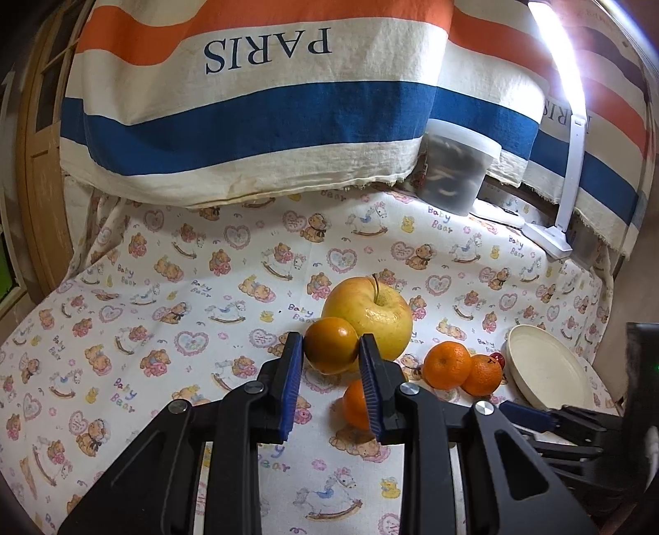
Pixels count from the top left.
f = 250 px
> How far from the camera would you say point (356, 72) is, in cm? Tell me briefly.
I'd estimate 19 centimetres.
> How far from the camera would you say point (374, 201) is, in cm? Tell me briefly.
I'd estimate 27 centimetres.
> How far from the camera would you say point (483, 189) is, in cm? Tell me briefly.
I'd estimate 36 centimetres.
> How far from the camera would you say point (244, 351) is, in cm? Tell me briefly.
I'd estimate 22 centimetres.
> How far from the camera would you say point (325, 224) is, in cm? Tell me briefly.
I'd estimate 29 centimetres.
